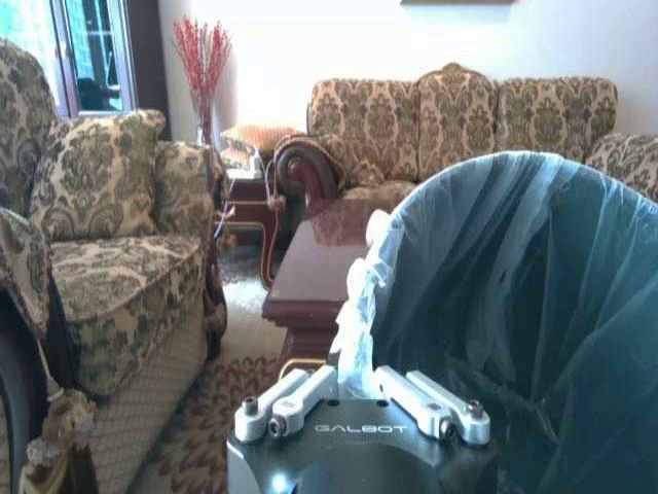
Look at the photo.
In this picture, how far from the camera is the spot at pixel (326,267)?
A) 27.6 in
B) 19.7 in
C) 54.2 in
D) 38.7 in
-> A) 27.6 in
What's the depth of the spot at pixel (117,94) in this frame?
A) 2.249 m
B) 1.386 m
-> A) 2.249 m
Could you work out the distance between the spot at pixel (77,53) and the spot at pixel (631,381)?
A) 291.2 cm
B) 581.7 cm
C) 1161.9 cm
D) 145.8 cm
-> A) 291.2 cm
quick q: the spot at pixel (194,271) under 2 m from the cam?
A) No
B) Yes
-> B) Yes
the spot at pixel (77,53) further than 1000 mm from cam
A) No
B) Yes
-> B) Yes
